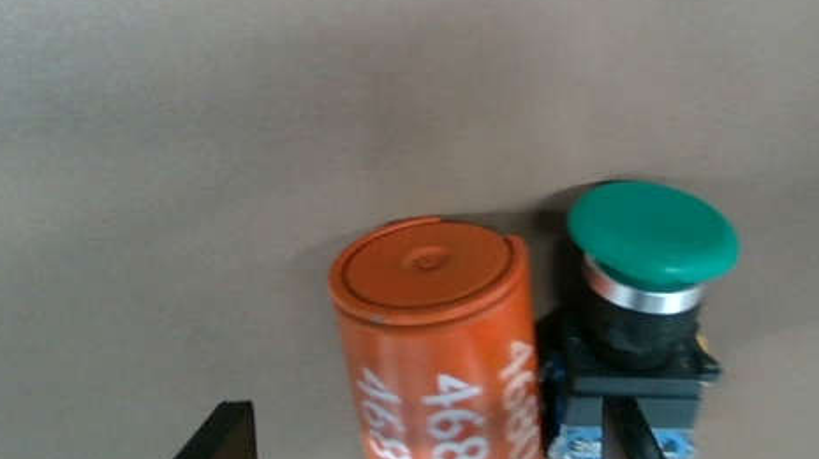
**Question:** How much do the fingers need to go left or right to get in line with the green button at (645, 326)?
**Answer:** Right: 4.9 centimetres

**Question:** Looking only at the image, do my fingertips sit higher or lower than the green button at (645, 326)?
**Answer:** Lower

